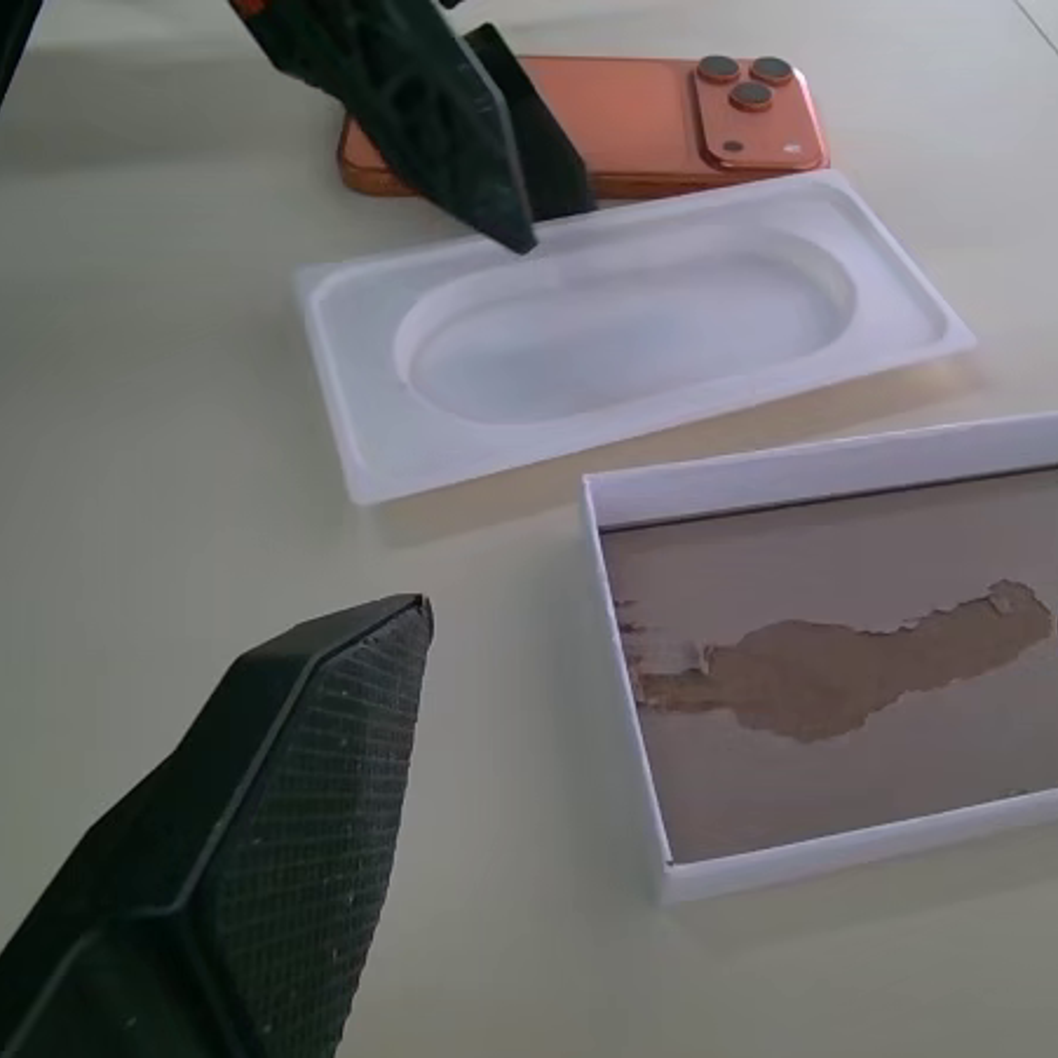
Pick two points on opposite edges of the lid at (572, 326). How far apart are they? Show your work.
True span ≈ 17.8 cm
Edges: (324, 390), (897, 244)
Span in pixels = √((897 - 324)² + (390 - 244)²) = 591 px
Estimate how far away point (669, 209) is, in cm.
29.7
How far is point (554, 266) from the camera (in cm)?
28.2
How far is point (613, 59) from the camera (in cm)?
33.9
